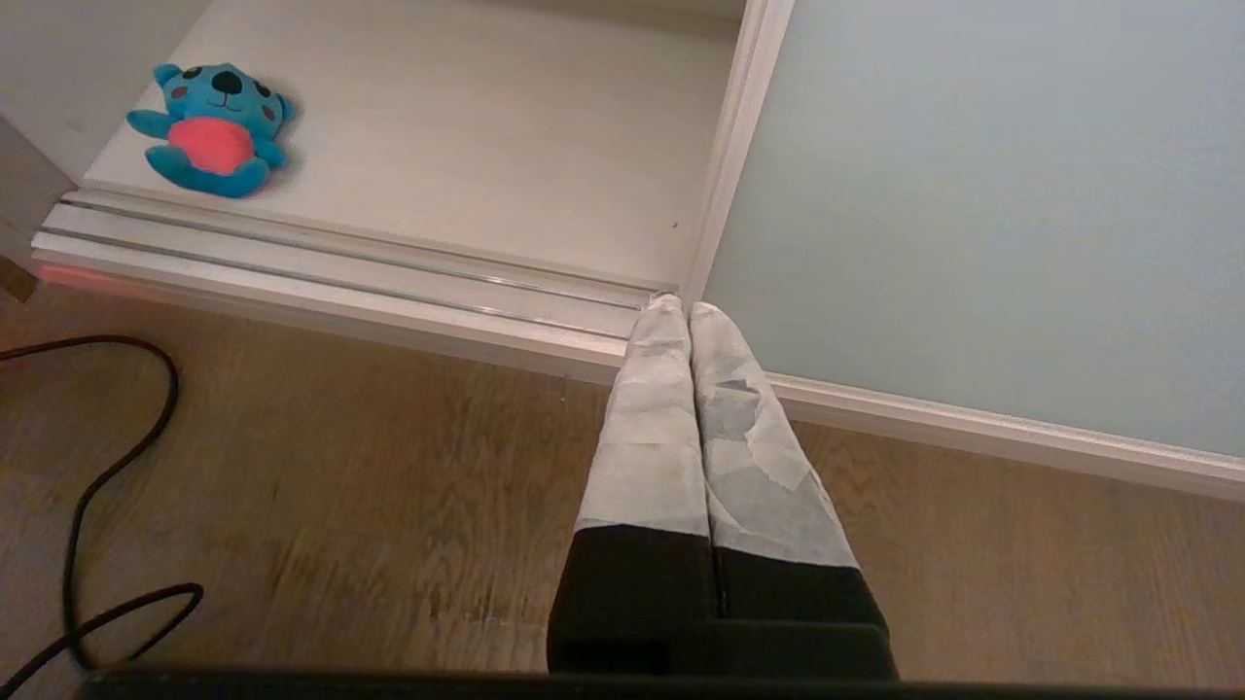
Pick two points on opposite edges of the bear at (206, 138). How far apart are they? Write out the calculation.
Real size ≈ 15.6 cm
Endpoints: (179, 185), (245, 73)
Apparent size = √((245 - 179)² + (185 - 73)²) = 130 px
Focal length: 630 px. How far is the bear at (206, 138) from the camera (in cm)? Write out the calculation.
Depth = focal length × real size / apparent size = 630 × 15.6 / 130 = 75.6 cm
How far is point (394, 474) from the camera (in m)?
0.706
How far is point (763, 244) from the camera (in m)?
0.497
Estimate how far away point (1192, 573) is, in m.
0.736
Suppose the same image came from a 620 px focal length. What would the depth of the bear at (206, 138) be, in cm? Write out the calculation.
Depth = focal length × real size / apparent size = 620 × 15.6 / 130 = 74.4 cm
